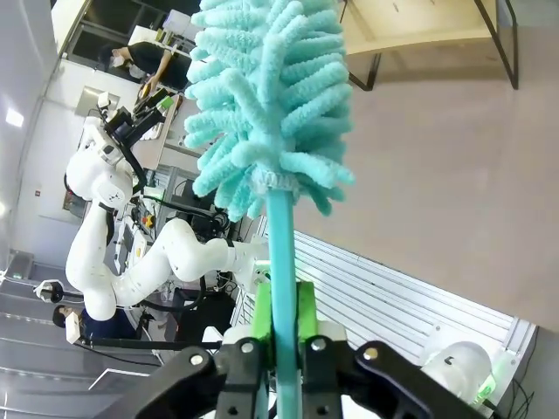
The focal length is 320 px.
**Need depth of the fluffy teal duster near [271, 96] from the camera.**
approx. 11.0 centimeters

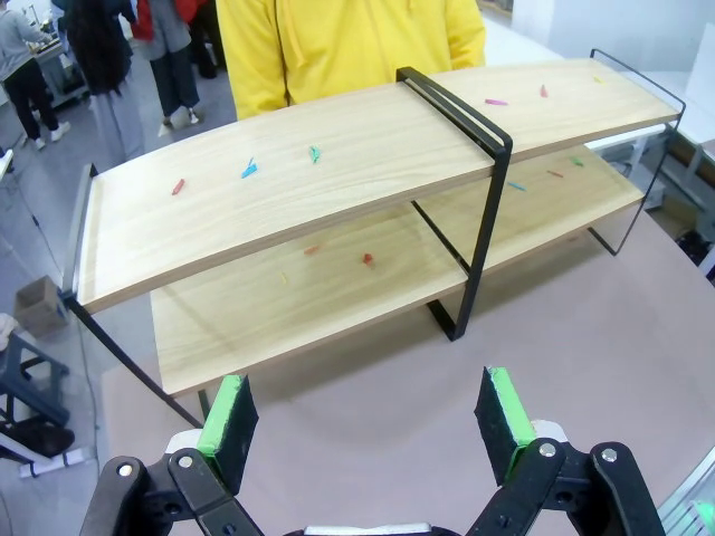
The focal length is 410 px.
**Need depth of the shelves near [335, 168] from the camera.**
approx. 36.6 centimeters

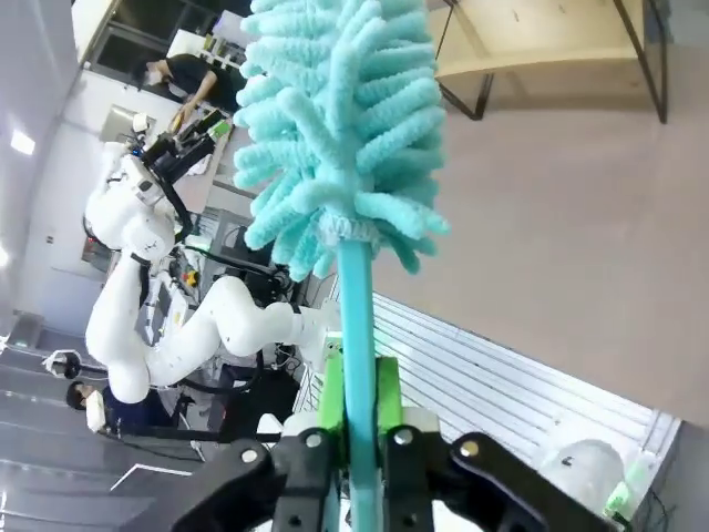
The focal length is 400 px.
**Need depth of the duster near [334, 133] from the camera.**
approx. 11.1 centimeters

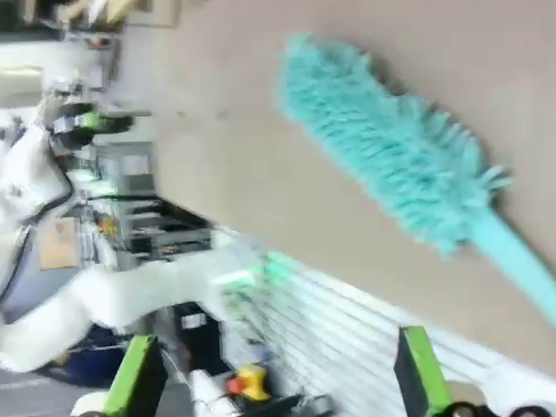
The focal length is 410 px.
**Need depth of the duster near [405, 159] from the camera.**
approx. 38.6 centimeters

